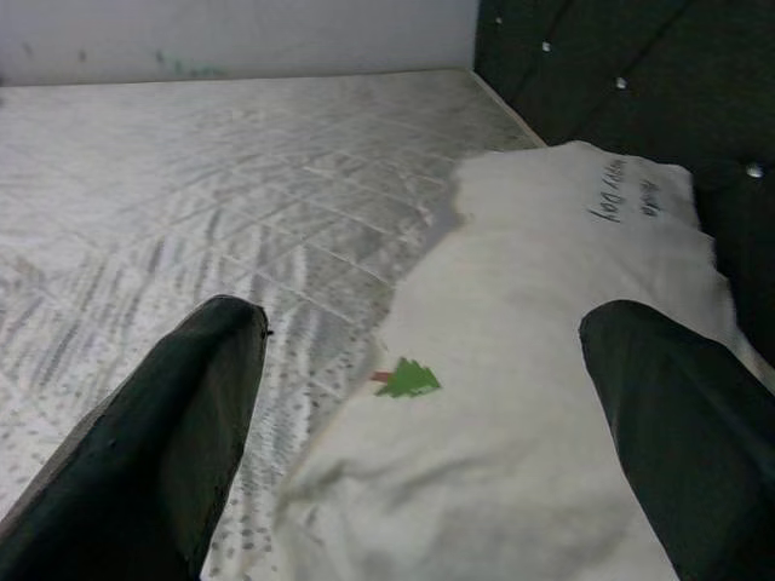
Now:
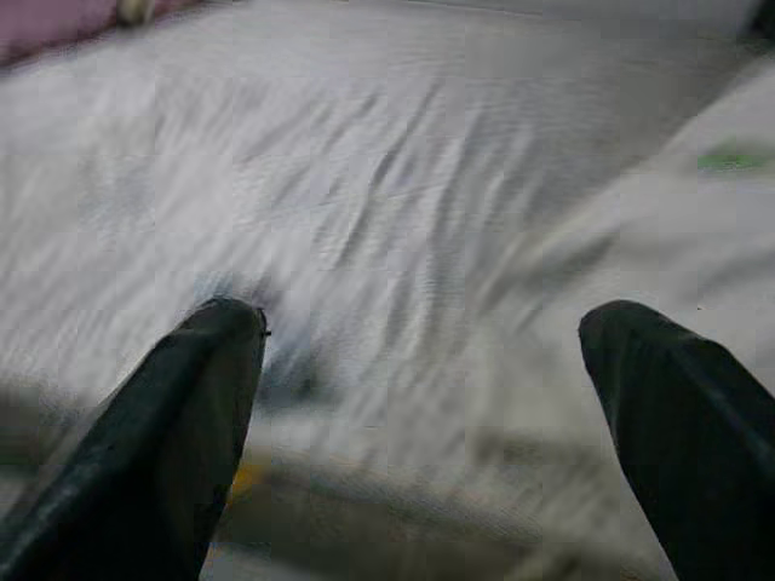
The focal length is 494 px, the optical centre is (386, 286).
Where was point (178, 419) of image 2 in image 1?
on the gripper
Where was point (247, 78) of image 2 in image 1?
[18, 253]
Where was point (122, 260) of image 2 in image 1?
out of view
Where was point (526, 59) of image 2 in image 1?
[296, 146]
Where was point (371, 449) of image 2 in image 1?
out of view
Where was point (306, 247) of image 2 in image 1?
hidden
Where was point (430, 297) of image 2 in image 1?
[244, 494]
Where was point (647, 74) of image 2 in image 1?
[400, 139]
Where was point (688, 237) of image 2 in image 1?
[388, 461]
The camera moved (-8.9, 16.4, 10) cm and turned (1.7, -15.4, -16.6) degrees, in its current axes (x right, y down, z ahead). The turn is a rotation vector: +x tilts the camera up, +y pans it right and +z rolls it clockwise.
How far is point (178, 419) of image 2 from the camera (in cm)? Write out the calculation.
In image 1: it moves with the camera, so can't triangulate
Estimated depth ≈ 6.1 cm
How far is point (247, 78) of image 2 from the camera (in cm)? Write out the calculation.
In image 1: (18, 253)
Lens distortion: small
Without the rotation = (18, 253) rotated by (-1.7, 15.4, 16.6) degrees = (211, 199)
Shift in y = 199 - 78 = 121 px
Pixels from centre = 199 - 286 = -87 px
Depth = (focal length * move down - pixels from centre * move ahead) / shift = (494 * 16.4 - (-87) * 10) / 121 = (8101.6 - (-870)) / 121 = 8971.6 / 121 = 74.1 cm
